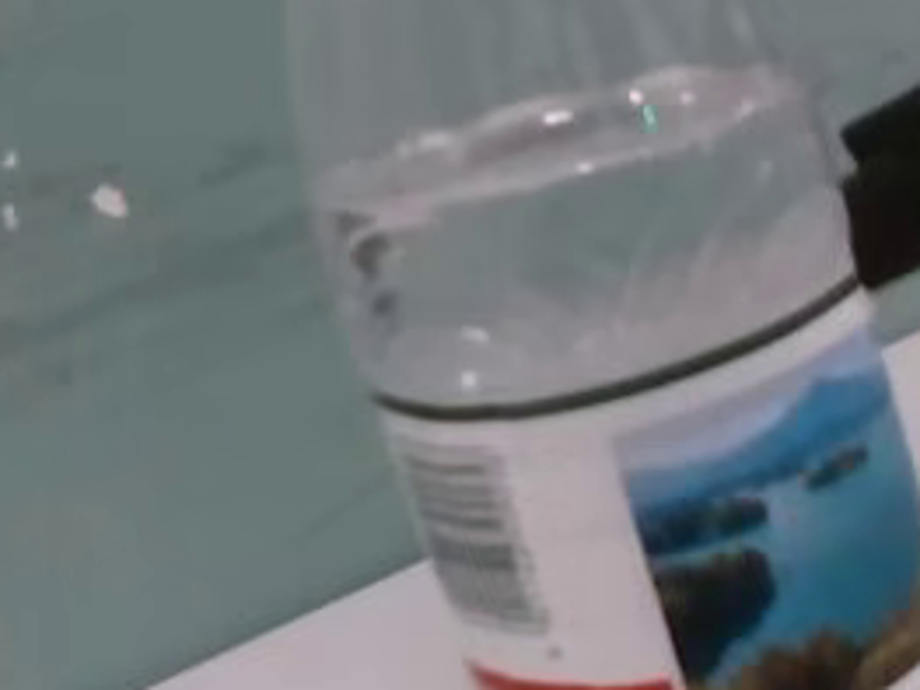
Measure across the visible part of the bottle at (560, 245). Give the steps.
True span ≈ 6.0 cm
Opposite edges: (344, 314), (827, 161)
Span in pixels = √((827 - 344)² + (314 - 161)²) = 507 px
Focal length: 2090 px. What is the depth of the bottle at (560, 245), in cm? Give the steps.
Depth = focal length · true span / span in pixels = 2090 · 6.0 / 507 = 24.7 cm
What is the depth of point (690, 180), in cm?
23.7
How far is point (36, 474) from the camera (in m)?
0.537
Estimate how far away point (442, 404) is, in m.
0.251
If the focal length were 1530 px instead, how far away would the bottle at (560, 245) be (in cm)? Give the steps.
Depth = focal length · true span / span in pixels = 1530 · 6.0 / 507 = 18.1 cm
